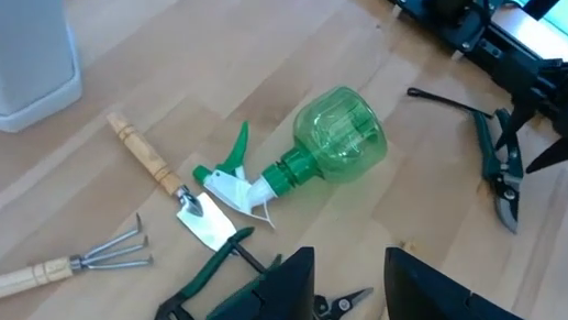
With the gripper held still, toward which side of the image should the small trowel seen at (175, 187) be moved to come in line with it?
Answer:
right
For the small trowel seen at (175, 187) to reach the location of the fork seen at (59, 266), what distances along the camera's left/right, up/down and forward/back are needed? A rough figure will do.
Answer:
left: 8 centimeters, down: 7 centimeters, back: 5 centimeters
